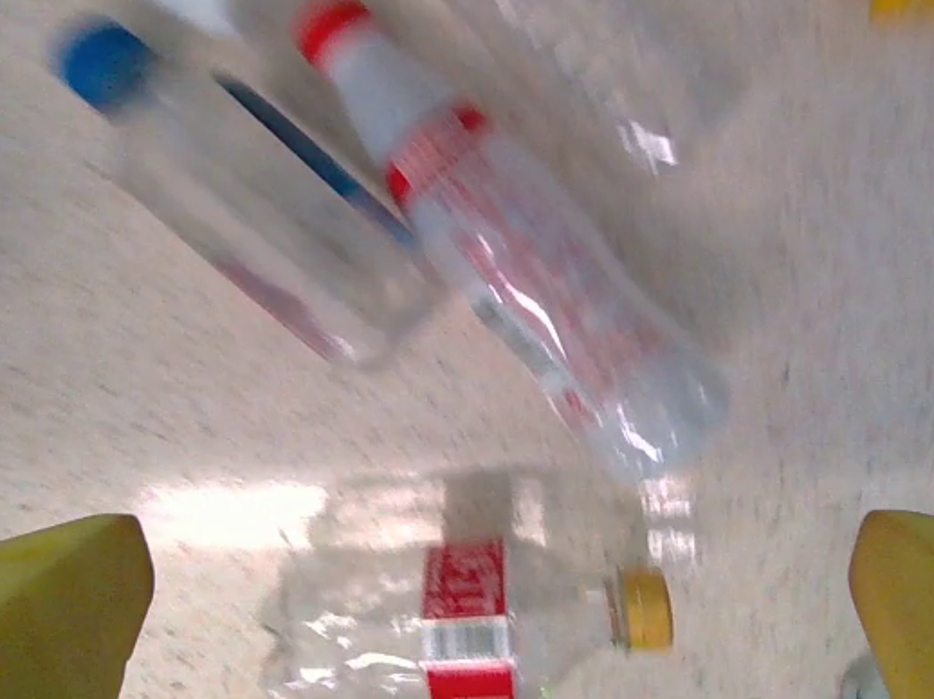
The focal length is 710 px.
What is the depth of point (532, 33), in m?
0.273
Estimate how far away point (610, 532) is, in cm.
30.8
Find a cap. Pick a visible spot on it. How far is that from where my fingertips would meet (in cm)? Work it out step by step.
Where the fingertips would meet: pixel (499, 550), depth ≈ 9.3 cm
Cap: pixel (644, 588), depth ≈ 27.2 cm
Ahead = object depth - fingertip depth = 27.2 - 9.3 = 17.9 cm
Right of the fingertips ≈ 5.9 cm
Down from the fingertips ≈ 8.2 cm
Total distance = √(ahead² + right² + down²) = √(17.9² + 5.9² + 8.2²) = 20.6 cm
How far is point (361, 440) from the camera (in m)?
0.307
